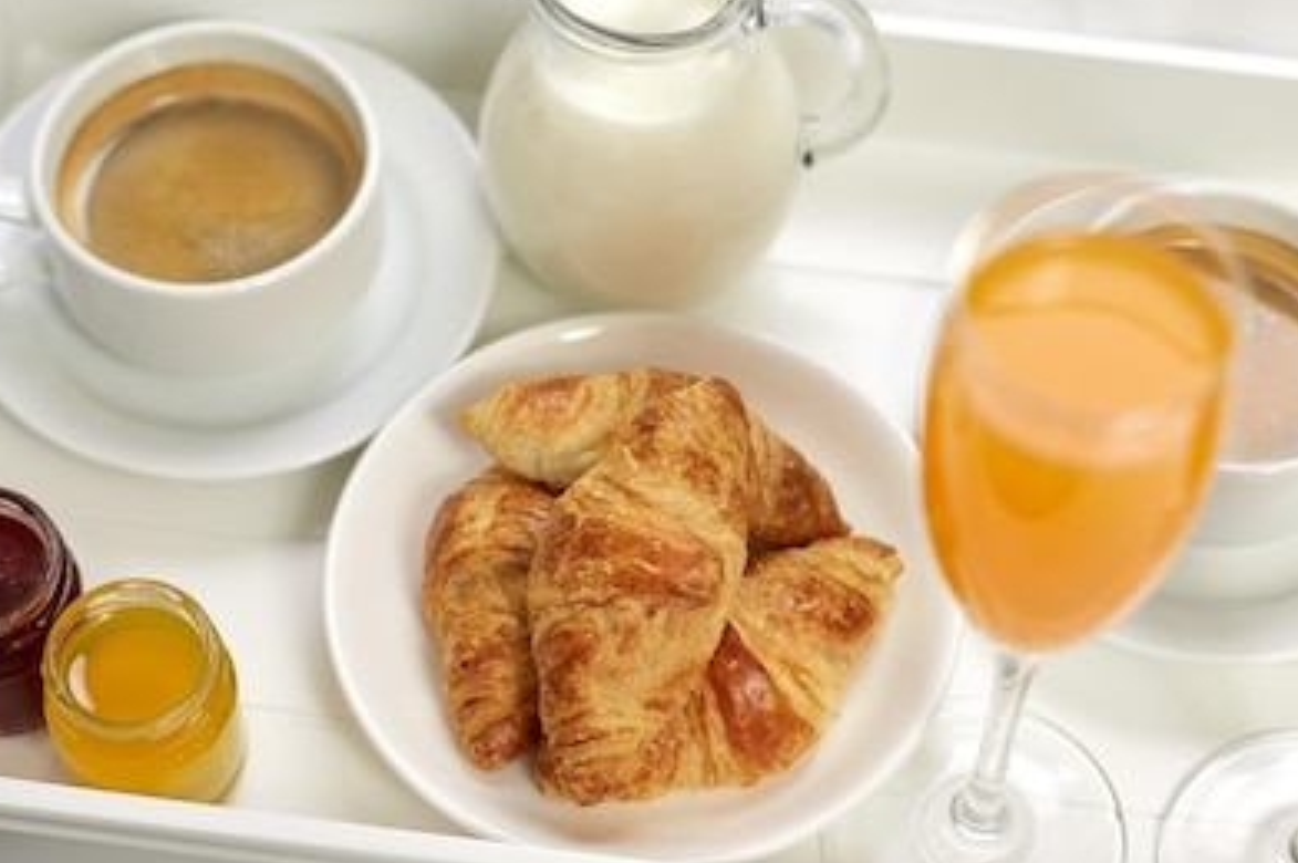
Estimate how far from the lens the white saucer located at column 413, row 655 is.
Approximately 1037 millimeters.
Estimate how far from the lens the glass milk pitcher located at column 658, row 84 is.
Approximately 1052 millimeters.
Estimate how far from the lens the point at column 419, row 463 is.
Approximately 1065 millimeters.
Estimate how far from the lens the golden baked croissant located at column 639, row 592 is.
Approximately 981 millimeters.
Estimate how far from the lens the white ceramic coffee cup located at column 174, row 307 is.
Approximately 1052 millimeters.
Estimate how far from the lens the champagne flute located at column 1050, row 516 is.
Approximately 853 millimeters.
